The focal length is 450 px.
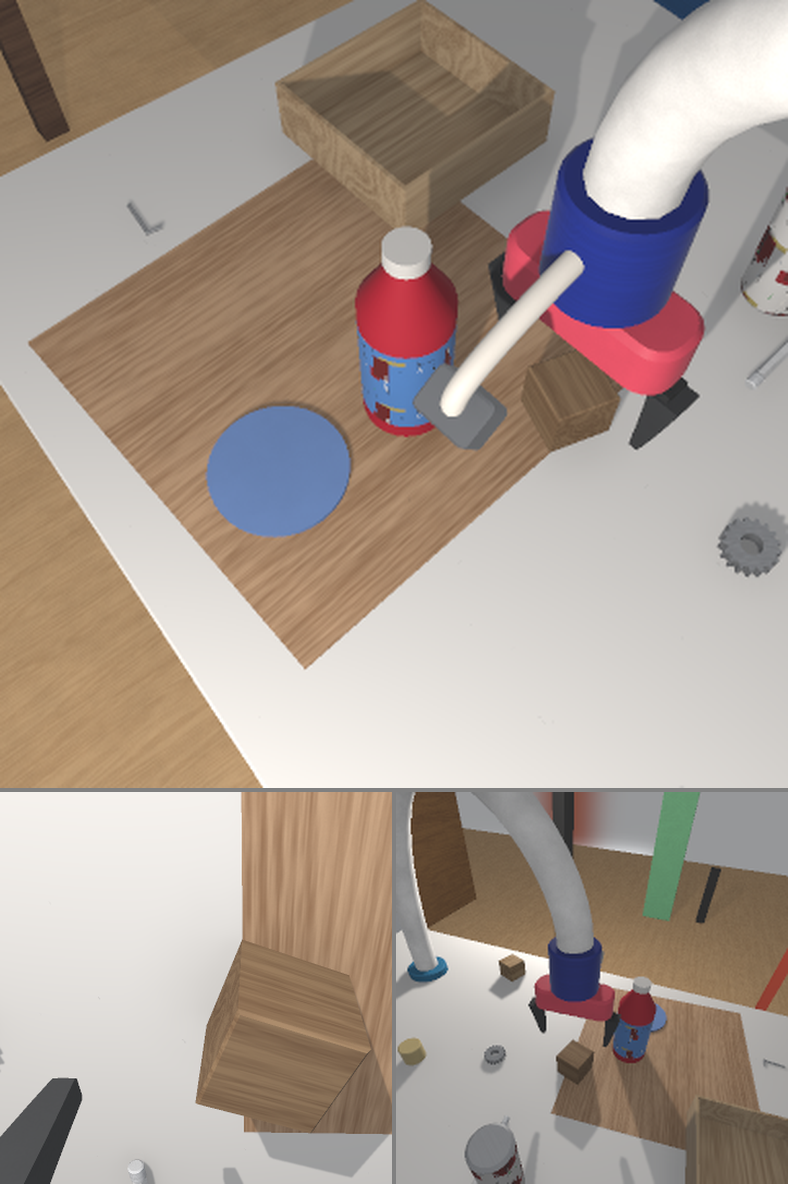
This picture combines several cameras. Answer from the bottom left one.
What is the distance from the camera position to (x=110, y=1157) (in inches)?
11.06

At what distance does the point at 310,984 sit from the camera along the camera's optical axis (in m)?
0.172

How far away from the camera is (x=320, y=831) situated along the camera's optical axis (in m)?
0.156

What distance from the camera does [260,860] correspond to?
165mm

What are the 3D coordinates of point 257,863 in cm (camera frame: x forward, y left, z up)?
(16.6, -2.3, 4.6)

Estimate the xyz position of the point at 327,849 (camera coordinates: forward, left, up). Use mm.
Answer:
(159, -47, 50)

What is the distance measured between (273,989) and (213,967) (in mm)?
40

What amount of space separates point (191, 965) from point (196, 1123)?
104 mm

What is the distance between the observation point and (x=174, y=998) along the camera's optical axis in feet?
0.677

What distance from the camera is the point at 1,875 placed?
0.182 metres

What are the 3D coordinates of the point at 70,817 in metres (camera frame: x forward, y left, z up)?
(0.166, 0.044, 0.060)

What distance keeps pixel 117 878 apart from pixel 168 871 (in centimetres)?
2.0

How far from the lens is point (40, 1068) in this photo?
0.792 ft

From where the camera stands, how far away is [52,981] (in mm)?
209

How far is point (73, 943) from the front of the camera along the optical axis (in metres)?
0.196

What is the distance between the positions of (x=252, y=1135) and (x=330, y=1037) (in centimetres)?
12.8
